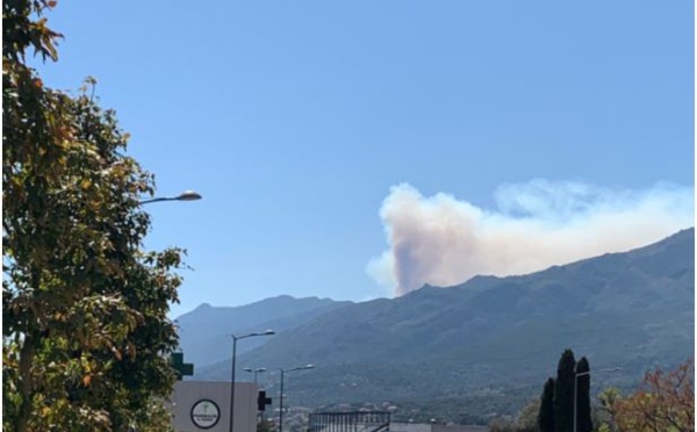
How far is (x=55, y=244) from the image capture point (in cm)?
839

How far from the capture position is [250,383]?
53.9 metres

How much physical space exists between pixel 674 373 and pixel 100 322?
49467mm

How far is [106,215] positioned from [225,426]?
4520 cm

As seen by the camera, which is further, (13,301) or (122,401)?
(122,401)

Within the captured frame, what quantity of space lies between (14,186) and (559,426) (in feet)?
239

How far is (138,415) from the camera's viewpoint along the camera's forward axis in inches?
725

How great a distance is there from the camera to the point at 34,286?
10367 millimetres

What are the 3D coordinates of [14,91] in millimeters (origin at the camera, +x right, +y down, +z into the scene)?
(-1990, -744, 6746)

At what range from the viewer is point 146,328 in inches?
685

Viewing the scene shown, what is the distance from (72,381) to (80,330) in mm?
2881

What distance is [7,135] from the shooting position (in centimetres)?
687

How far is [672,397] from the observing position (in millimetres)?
55438

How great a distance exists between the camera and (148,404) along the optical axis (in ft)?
63.9

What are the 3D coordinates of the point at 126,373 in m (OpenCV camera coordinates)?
(-3.34, 2.36, 17.00)

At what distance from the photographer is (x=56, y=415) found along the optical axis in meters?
10.4

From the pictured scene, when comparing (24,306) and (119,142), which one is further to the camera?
(119,142)

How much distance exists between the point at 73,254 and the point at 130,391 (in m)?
7.29

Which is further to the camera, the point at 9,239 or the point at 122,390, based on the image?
the point at 122,390

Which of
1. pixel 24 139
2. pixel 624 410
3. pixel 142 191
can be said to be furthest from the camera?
pixel 624 410

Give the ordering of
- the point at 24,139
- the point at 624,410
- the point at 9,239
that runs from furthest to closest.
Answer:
1. the point at 624,410
2. the point at 9,239
3. the point at 24,139

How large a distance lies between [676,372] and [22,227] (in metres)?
51.7

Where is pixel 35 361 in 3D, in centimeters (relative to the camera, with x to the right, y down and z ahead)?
(-321, 149, 1160)
